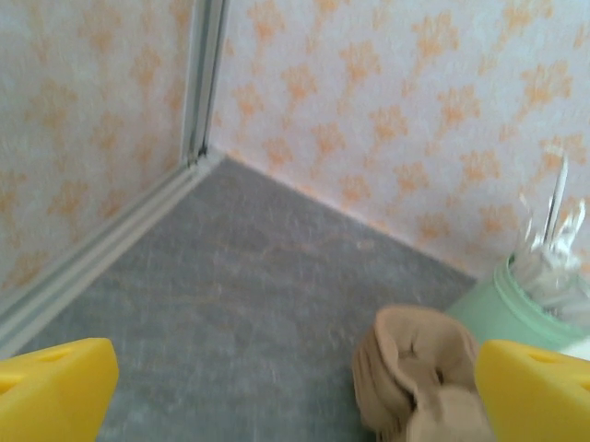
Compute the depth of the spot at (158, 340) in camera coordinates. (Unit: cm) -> ~37.8 cm.
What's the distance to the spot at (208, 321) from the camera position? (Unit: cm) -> ~40.9 cm.
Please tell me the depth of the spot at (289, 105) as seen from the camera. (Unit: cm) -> ~56.0 cm.
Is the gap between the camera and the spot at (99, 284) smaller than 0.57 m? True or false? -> True.
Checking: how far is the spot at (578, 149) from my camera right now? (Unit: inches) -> ~17.9 in.
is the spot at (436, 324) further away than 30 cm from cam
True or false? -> True.
